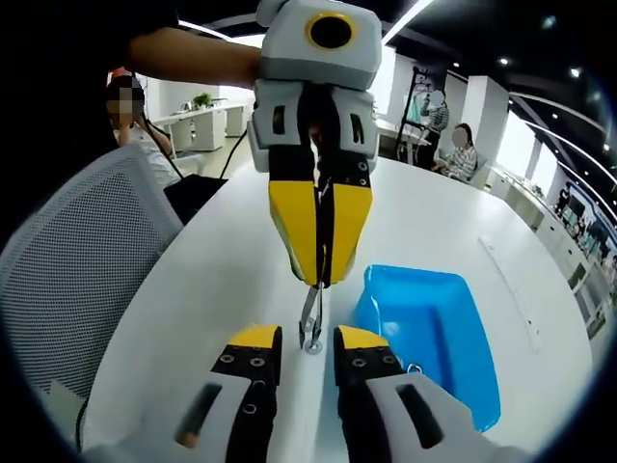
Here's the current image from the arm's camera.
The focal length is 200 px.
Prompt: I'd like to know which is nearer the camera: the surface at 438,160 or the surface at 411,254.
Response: The surface at 411,254

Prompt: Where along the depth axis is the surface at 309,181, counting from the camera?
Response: Around 9.2 cm

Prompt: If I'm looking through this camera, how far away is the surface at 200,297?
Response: Around 18.5 cm

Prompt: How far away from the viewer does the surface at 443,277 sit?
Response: Around 17.9 cm

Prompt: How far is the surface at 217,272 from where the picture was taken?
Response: Around 21.5 cm

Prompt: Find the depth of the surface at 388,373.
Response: Around 6.2 cm

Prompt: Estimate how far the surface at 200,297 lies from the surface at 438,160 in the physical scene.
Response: Around 260.7 cm

